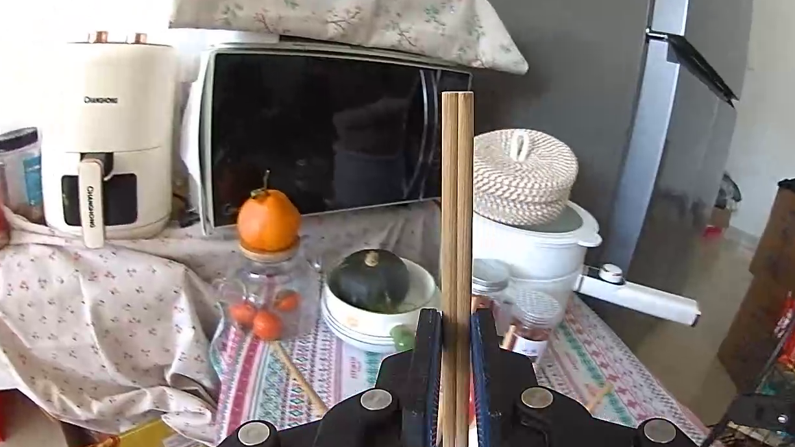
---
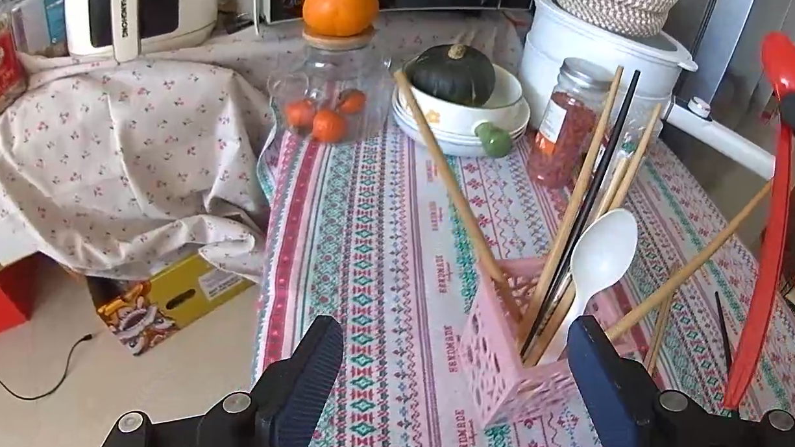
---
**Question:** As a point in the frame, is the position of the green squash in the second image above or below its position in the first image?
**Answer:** Above

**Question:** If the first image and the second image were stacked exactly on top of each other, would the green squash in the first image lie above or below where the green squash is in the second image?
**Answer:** Below

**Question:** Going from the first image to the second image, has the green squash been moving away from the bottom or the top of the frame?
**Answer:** The bottom

